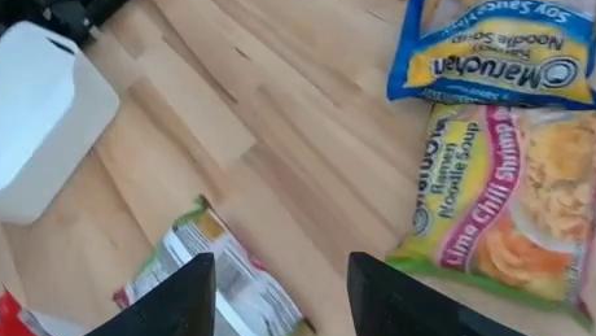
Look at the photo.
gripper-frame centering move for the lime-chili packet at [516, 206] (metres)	0.153 right, 0.039 down
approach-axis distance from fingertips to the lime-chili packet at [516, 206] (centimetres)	13.8
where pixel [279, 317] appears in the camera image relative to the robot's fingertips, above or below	below
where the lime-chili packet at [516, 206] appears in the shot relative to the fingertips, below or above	above
